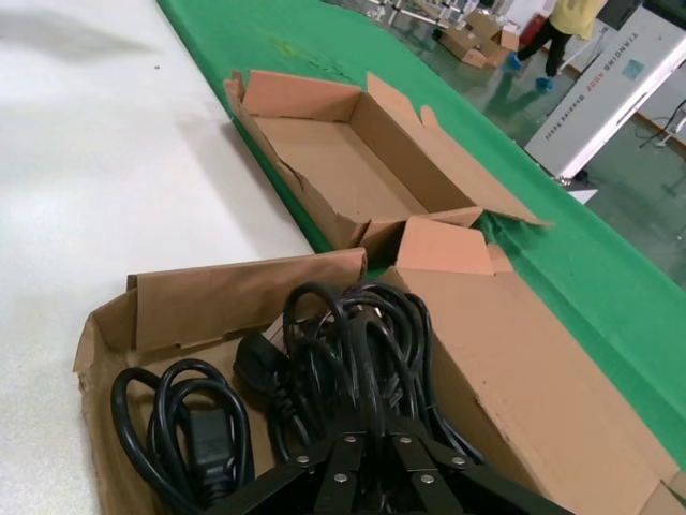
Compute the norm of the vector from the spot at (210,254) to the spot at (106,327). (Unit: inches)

Roughly 4.8 inches.

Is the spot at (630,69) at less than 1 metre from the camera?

no

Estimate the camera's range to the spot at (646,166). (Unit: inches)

The camera is 174.4 inches from the spot at (646,166).

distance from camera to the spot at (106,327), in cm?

The camera is 23.2 centimetres from the spot at (106,327).

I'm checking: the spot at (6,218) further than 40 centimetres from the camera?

no

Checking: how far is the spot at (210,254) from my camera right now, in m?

Depth: 0.343 metres.

